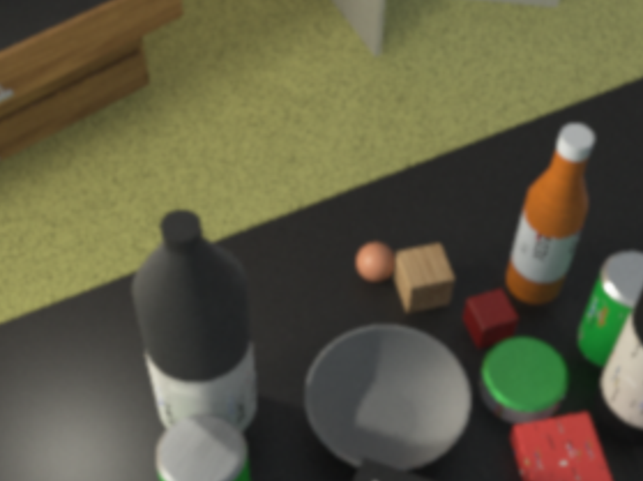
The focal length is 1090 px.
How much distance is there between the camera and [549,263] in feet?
3.569

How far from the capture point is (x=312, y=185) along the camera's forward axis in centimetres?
225.6

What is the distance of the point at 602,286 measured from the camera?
102.3cm

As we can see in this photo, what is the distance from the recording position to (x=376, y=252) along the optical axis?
1.136 meters

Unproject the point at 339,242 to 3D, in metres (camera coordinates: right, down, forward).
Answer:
(0.022, 0.003, 1.192)

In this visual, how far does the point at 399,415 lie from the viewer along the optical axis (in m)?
1.062

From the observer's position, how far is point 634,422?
3.322 ft

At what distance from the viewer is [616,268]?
3.366 feet

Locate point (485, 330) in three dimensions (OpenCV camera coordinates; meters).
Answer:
(0.165, 0.090, 1.084)

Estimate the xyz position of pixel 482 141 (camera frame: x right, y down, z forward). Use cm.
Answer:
(19.2, -11.7, 128.4)

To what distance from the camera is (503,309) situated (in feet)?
3.592

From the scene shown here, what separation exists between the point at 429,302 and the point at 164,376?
1.077ft

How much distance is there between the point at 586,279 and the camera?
3.826 feet
